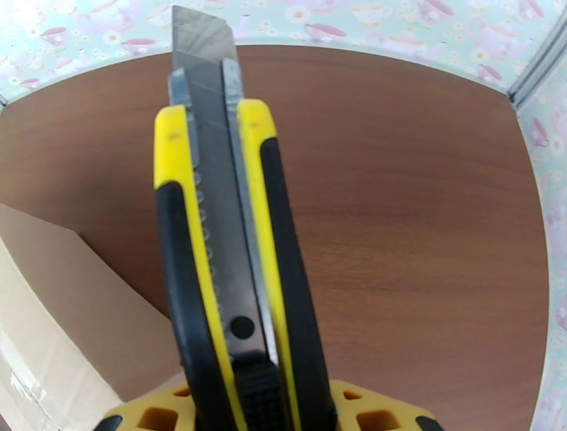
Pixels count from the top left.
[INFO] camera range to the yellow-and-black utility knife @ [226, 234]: 6 centimeters
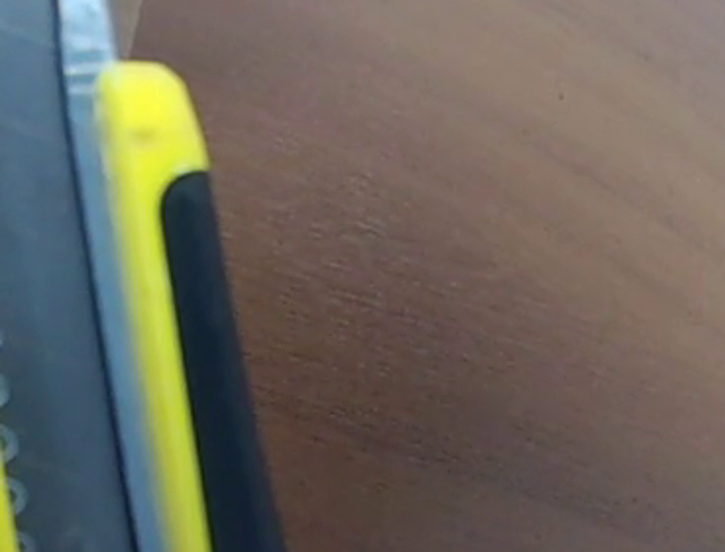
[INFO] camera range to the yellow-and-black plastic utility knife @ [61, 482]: 6 centimeters
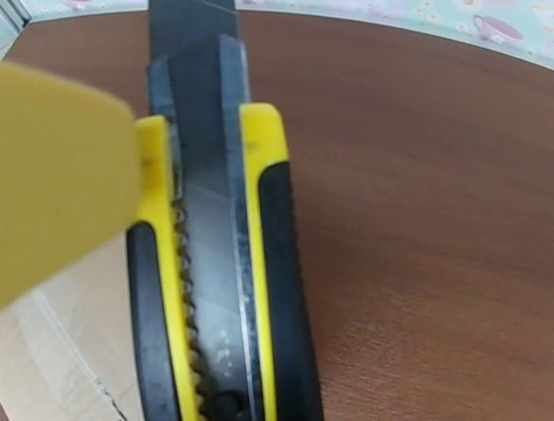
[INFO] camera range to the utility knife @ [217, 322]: 7 centimeters
